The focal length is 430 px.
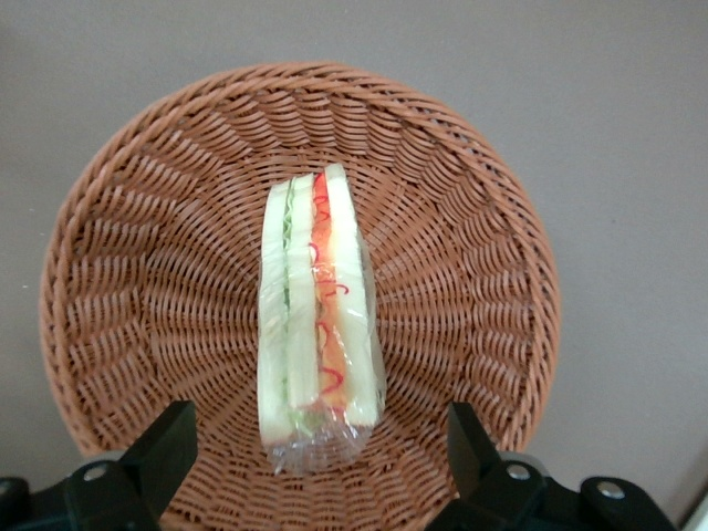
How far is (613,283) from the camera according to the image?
299mm

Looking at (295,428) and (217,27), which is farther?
(217,27)

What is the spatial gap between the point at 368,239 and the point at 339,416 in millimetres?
132

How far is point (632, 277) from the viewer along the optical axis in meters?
0.298

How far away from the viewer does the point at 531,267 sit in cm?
23.6

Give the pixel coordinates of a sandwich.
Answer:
(314, 337)

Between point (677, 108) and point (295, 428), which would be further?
point (677, 108)

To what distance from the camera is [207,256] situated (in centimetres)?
27.9

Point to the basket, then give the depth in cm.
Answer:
(466, 220), 26.3 cm

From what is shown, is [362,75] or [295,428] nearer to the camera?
[295,428]

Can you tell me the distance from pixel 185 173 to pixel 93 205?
2.11 inches

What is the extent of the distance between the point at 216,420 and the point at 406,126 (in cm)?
22.5

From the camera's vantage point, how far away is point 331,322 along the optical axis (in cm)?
18.0

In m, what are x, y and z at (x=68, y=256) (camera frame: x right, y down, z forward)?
(-0.161, -0.008, 0.237)

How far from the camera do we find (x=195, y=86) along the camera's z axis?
0.224m

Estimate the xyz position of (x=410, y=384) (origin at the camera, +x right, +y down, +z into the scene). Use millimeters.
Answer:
(36, 76, 287)

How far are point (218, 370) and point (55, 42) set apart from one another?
235mm

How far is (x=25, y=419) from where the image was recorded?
11.77 inches

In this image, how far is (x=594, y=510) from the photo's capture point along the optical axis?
0.298ft
